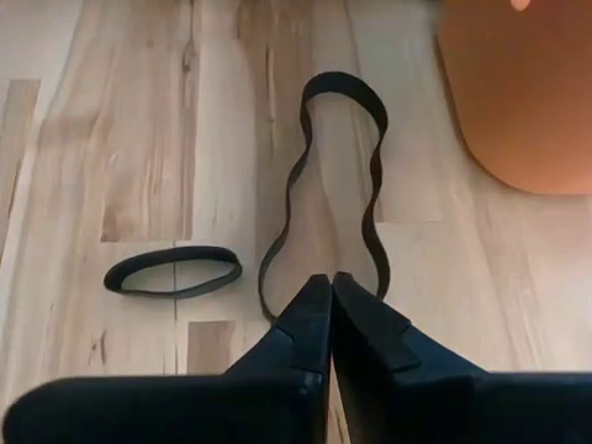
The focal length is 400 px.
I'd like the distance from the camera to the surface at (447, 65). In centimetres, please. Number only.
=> 24.2
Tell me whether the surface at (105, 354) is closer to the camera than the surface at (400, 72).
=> Yep
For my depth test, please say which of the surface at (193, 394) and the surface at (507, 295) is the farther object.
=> surface at (507, 295)
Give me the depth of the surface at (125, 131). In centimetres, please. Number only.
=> 21.7
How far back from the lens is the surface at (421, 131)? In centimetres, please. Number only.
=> 23.6
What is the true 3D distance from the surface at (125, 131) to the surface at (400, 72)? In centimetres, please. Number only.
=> 16.8
